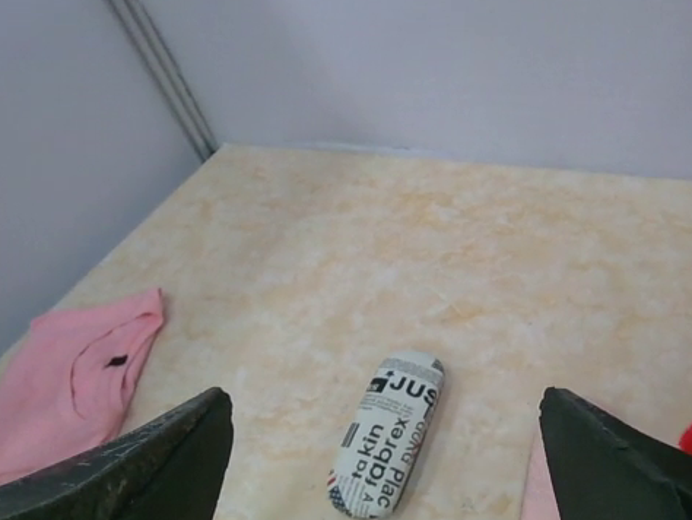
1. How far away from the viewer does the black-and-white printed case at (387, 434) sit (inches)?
18.5 in
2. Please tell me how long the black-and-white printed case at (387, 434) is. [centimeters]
15.6 cm
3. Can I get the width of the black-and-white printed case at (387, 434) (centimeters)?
6.3 cm
